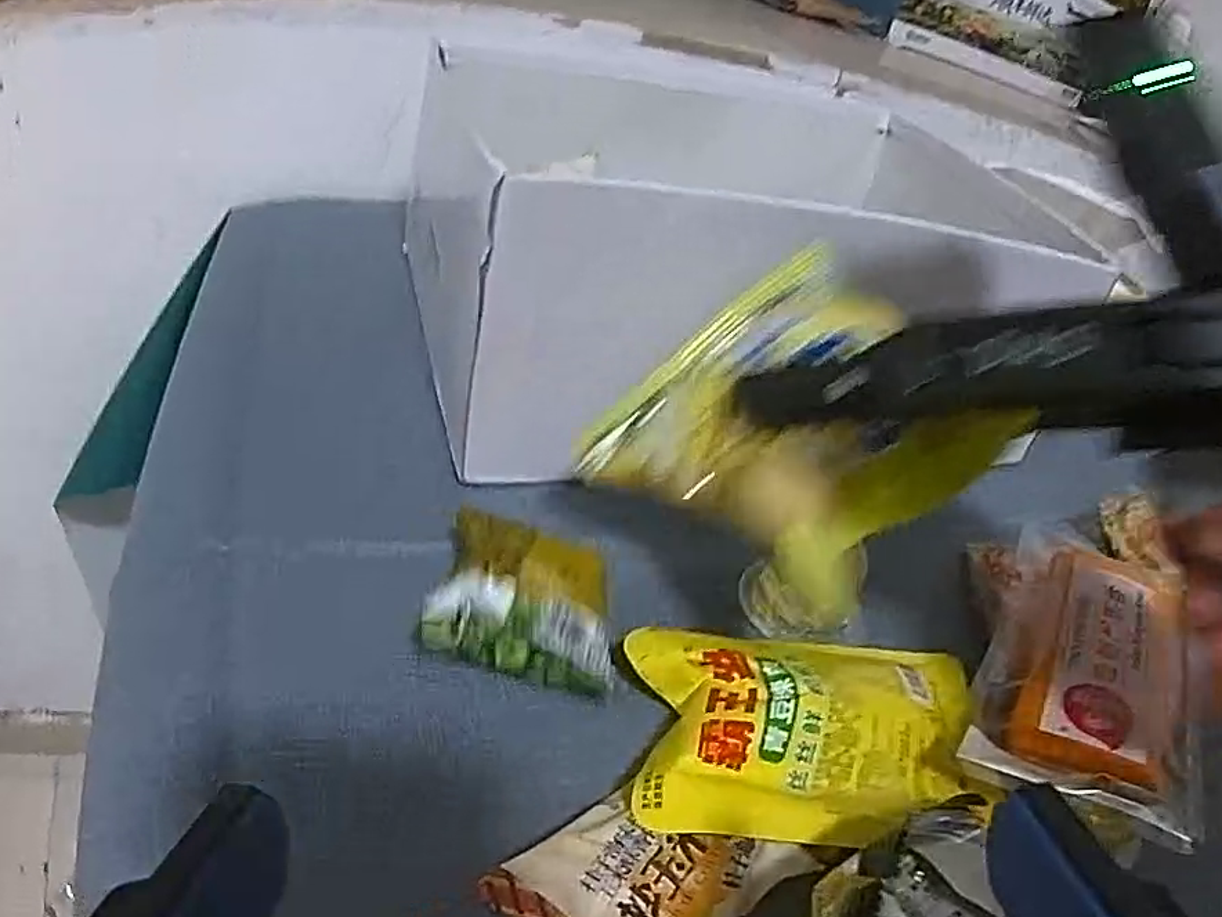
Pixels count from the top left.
### To bring the orange packet at (x=1103, y=681) to the small green packet at (x=523, y=605), should the robot move it toward the left or the right side of the image?
left

### Looking at the gripper camera image, is the small green packet at (x=523, y=605) narrower than 30 mm? Write 1 for yes and 0 for no.
0

### Is the orange packet at (x=1103, y=681) on the right-hand or left-hand side of the yellow packet at (x=799, y=736) in this picture?
right

